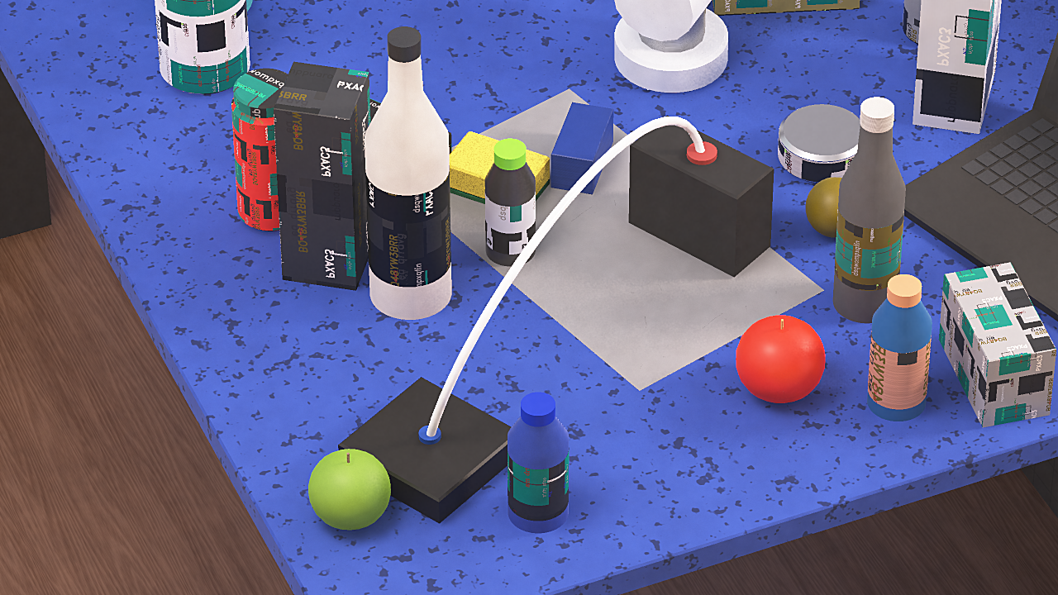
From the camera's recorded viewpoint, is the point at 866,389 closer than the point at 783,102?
Yes

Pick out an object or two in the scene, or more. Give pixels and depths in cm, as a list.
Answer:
- box [997, 345]: 395.5 cm

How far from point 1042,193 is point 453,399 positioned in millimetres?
631

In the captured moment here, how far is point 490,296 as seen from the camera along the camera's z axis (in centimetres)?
412.8

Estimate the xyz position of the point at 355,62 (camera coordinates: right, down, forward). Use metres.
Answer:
(-0.171, -0.231, 4.387)

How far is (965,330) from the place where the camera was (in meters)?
3.993

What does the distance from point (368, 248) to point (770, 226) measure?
0.380 metres

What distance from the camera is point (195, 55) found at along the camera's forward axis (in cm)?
431.1

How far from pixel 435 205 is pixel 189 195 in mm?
319

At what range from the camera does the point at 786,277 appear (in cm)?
414.6

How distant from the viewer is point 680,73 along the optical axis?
4.330m

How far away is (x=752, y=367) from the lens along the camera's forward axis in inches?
156.59

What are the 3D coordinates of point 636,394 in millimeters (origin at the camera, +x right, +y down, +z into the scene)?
(97, 88, 4027)

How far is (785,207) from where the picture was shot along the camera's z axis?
4.222 meters

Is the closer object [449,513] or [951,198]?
[449,513]

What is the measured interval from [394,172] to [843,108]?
0.516 meters

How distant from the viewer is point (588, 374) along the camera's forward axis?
13.277 ft
